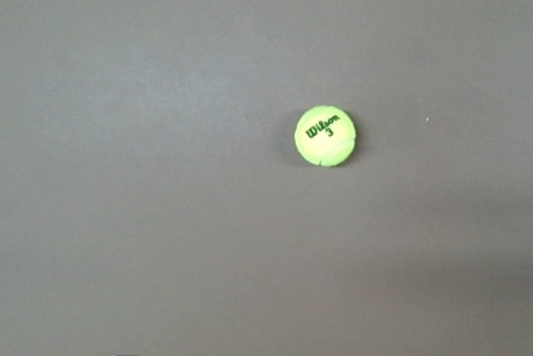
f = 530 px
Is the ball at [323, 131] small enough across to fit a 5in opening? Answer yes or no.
yes
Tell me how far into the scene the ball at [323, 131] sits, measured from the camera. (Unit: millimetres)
around 576mm
